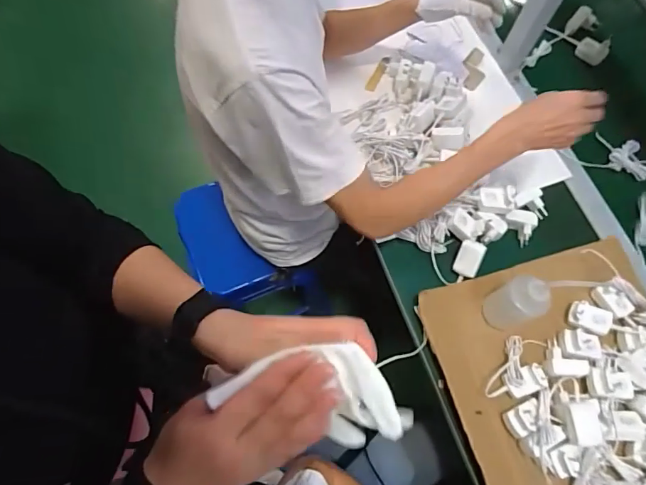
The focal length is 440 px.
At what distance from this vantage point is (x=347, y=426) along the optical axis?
1.143ft

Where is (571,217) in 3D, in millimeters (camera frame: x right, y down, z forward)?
(464, -47, 829)

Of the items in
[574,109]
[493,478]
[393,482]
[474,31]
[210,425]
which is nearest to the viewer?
[210,425]

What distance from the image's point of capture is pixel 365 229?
0.650 metres

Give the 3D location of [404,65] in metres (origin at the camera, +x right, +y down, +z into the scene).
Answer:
(0.160, -0.346, 0.865)

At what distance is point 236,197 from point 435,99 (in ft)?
1.345

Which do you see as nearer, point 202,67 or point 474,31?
point 202,67

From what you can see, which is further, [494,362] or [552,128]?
[494,362]

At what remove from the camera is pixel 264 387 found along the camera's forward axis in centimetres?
30.7

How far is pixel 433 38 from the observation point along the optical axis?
3.104 ft

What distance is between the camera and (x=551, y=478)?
63.2 centimetres

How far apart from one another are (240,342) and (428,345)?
0.454 metres

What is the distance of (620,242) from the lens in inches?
31.09

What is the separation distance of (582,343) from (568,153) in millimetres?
378

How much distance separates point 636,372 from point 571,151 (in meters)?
0.419

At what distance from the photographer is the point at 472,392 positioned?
72.0cm

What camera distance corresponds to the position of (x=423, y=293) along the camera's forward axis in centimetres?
71.2

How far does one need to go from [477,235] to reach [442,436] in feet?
1.578

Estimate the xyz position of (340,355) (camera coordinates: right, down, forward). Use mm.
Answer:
(12, 76, 300)

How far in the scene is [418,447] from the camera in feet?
2.685

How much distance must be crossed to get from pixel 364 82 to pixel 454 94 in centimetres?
19.0

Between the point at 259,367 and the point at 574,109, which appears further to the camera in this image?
the point at 574,109

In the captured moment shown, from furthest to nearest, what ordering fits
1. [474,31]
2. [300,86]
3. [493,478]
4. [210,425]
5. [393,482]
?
[474,31] > [393,482] > [493,478] > [300,86] > [210,425]
